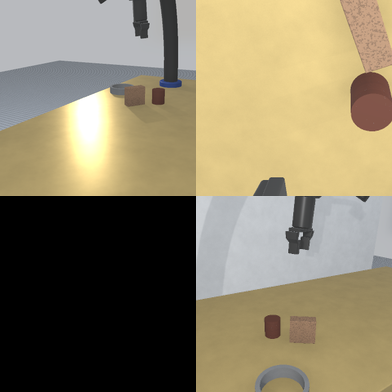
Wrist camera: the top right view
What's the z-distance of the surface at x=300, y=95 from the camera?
36.9 centimetres.

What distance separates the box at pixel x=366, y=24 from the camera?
26.3 centimetres.

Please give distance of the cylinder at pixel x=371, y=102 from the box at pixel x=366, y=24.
7.7 centimetres.

